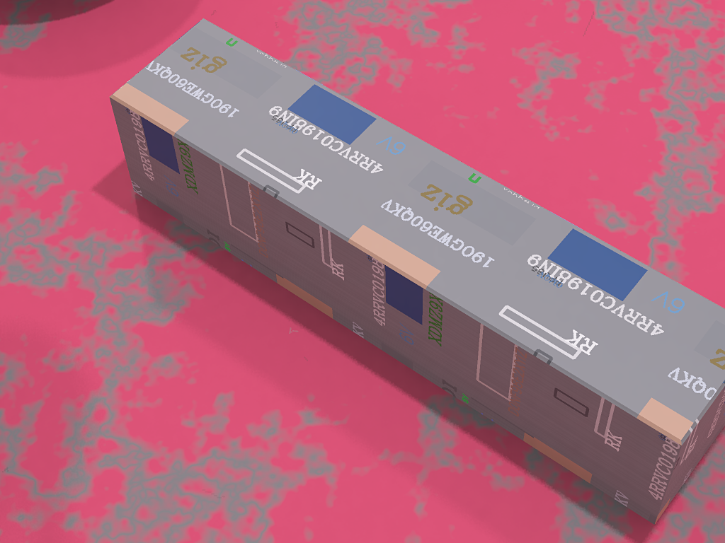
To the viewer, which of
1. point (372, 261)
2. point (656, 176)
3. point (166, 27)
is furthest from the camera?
point (166, 27)

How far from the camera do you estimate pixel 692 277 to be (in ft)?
1.371

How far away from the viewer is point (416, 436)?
0.387 metres

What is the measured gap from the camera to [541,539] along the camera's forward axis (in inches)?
14.46

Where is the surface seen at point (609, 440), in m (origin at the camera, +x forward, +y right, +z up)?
(0.352, 0.065, -0.045)

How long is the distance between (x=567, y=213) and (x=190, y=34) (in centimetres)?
13.4

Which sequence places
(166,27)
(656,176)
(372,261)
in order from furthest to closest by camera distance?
(166,27) → (656,176) → (372,261)

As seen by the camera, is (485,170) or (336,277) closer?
(336,277)

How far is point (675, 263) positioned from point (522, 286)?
0.083m

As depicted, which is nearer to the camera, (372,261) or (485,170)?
(372,261)

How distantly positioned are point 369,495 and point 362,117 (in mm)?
111

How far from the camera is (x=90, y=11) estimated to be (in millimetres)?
497

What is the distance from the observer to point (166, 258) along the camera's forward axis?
0.428 metres

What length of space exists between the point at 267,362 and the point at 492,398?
2.78 inches

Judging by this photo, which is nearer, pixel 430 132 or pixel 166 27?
pixel 430 132

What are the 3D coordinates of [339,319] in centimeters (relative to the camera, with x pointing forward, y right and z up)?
(40.8, -0.7, -1.5)

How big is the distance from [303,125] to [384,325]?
64mm

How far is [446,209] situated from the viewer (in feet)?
1.235

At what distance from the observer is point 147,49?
0.484 m

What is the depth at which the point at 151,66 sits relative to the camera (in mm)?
413

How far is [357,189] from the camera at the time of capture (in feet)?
1.252

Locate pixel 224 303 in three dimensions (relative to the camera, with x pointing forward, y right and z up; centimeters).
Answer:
(41.7, -4.3, -1.0)

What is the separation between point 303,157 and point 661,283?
0.357 ft
